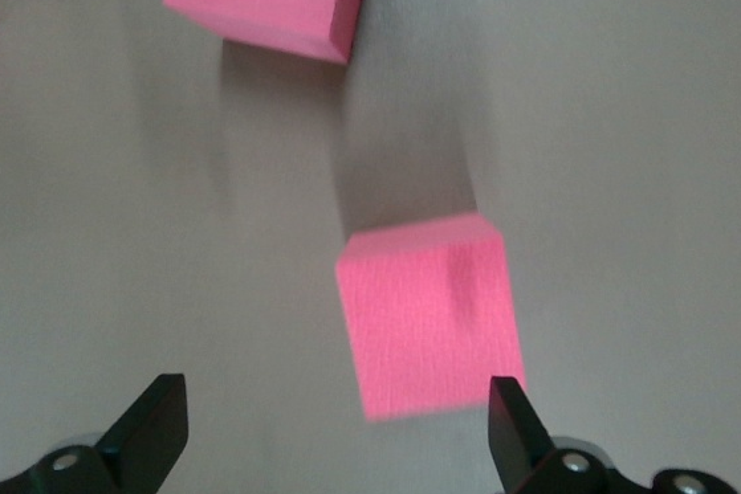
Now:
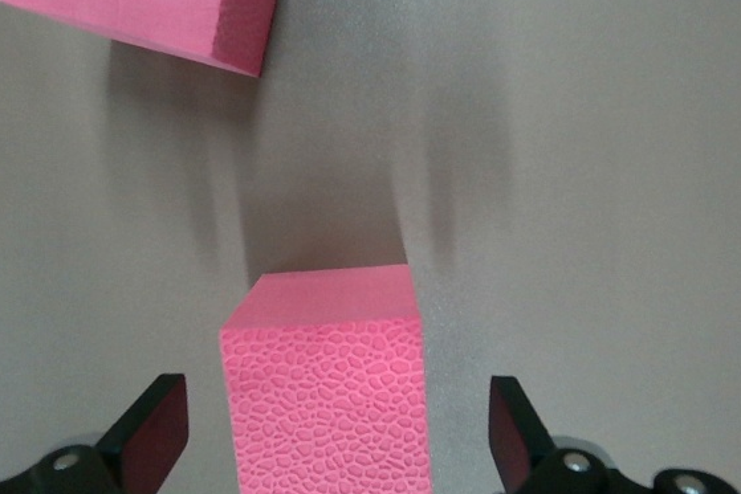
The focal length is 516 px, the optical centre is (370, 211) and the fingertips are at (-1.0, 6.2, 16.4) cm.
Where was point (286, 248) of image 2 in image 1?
[373, 210]
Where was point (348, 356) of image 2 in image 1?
[444, 280]
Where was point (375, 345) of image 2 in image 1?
[465, 268]
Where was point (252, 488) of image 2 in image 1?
[368, 394]
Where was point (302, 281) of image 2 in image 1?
[390, 234]
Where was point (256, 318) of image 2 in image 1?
[363, 254]
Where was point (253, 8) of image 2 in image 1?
[350, 2]
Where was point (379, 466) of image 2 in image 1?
[479, 372]
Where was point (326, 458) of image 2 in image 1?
[433, 366]
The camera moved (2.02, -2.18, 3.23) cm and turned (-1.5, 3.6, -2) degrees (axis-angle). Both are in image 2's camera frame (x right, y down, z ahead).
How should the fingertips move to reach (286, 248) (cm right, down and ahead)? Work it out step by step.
Same point in image 1: (373, 210)
Lens distortion: small
With the camera's turn undone = (373, 210) rotated by (1.5, -3.6, 2) degrees = (341, 196)
Disparity in x = 341 - 286 = 55 px
Pixels from centre = 341 - 370 = -29 px
Depth = (focal length × move right - pixels from centre × move ahead) / disparity = (516 × 2.02 - (-29) × 3.23) / 55 = (1042.32 - (-93.67)) / 55 = 1135.99 / 55 = 20.7 cm
Right of the camera = (x - centre x) × depth / focal length = (286 - 370) × 20.7 / 516 = -3.4 cm
Down from the camera = (y - centre y) × depth / focal length = (248 - 211) × 20.7 / 516 = 1.5 cm
Offset = (right, down, depth) - fingertips = (-3.4, 1.5, 20.7) - (-1.0, 6.2, 16.4) = (-2.4, -4.7, 4.3) cm
Would closing now pinch that exact spot? no
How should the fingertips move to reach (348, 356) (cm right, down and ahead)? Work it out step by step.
Same point in image 1: (444, 280)
Lens distortion: small
With the camera's turn undone = (444, 280) rotated by (1.5, -3.6, 2) degrees = (409, 268)
Disparity in y = 268 - 356 = -88 px
Pixels from centre = 268 - 211 = 57 px
Depth = (focal length × move down - pixels from centre × move ahead) / disparity = (516 × (-2.18) - 57 × 3.23) / (-88) = (-1124.88 - 184.11) / (-88) = -1308.99 / (-88) = 14.9 cm
Right of the camera = (x - centre x) × depth / focal length = (348 - 370) × 14.9 / 516 = -0.6 cm
Down from the camera = (y - centre y) × depth / focal length = (356 - 211) × 14.9 / 516 = 4.2 cm
Offset = (right, down, depth) - fingertips = (-0.6, 4.2, 14.9) - (-1.0, 6.2, 16.4) = (0.4, -2.0, -1.5) cm
Would closing now pinch that exact spot? no
